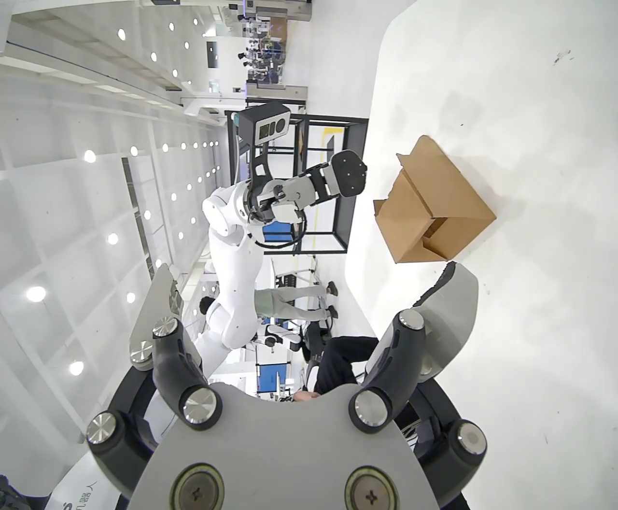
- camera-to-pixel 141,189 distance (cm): 450
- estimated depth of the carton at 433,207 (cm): 22
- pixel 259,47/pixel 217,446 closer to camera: pixel 217,446
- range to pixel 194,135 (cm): 585
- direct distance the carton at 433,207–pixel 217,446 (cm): 25
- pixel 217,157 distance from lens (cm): 623
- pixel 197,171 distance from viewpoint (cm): 601
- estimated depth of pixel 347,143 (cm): 137
